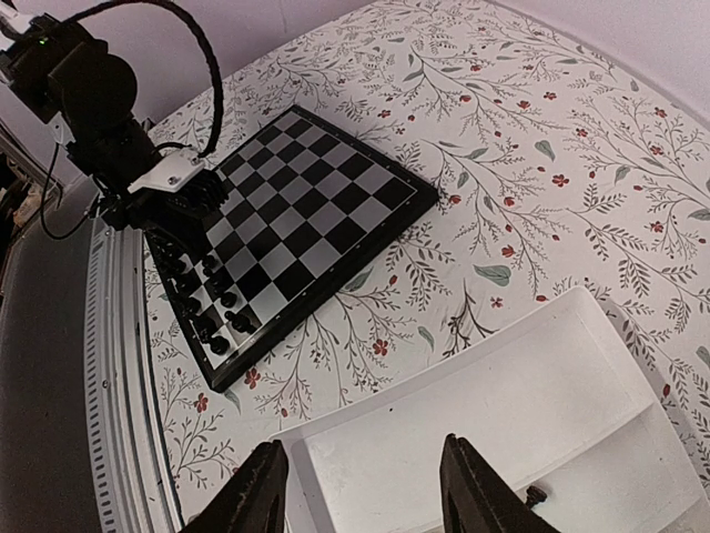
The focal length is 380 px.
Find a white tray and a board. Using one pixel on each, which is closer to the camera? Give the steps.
White tray: at (553, 400), depth: about 23.8 cm
Board: at (316, 202), depth: about 38.8 cm
Comparison: 23.8 < 38.8
Answer: white tray
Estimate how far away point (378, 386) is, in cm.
28.9
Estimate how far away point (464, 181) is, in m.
0.365
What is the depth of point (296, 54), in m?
0.635
